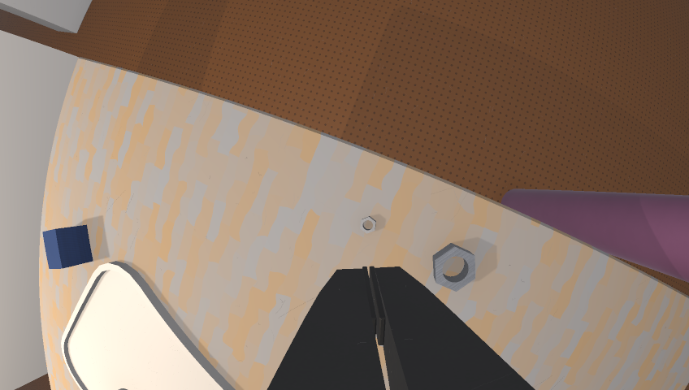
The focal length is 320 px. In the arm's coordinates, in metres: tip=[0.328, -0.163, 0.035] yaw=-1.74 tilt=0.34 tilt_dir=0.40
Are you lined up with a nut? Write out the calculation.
Nut: pixel (364, 228)
Going straight down, the gripper lands at: (382, 231)
Gap right in the image ≈ -0.011 m
Gap up in the image ≈ 0.002 m
Image right, in the arm's axes = (cos(yaw), sin(yaw)) = (cos(-1.74), sin(-1.74)) = (-0.168, -0.986)
Image up, in the arm's axes = (-sin(yaw), cos(yaw)) = (0.986, -0.168)
Move = gap right · image right + gap up · image up = -0.011 · (-0.168, -0.986) + 0.002 · (0.986, -0.168) = (0.004, 0.011) m
Target = tip + move = (0.328, -0.163) + (0.004, 0.011) = (0.332, -0.152) m
Distance to move = √(0.004² + 0.011²) = 0.012 m
Lined up (within 0.02 m)? 0.012 < 0.02, so yes
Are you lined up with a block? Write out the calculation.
Block: pixel (67, 247)
Going straight down, the gripper lands at: (382, 231)
Gap right in the image ≈ -0.295 m
Gap up in the image ≈ -0.019 m
Image right, in the arm's axes = (cos(yaw), sin(yaw)) = (cos(-1.74), sin(-1.74)) = (-0.168, -0.986)
Image up, in the arm's axes = (-sin(yaw), cos(yaw)) = (0.986, -0.168)
Move = gap right · image right + gap up · image up = -0.295 · (-0.168, -0.986) + (-0.019) · (0.986, -0.168) = (0.031, 0.294) m
Target = tip + move = (0.328, -0.163) + (0.031, 0.294) = (0.359, 0.131) m
Distance to move = √(0.031² + 0.294²) = 0.296 m
Lined up (within 0.02 m)? 0.296 ≥ 0.02, so no
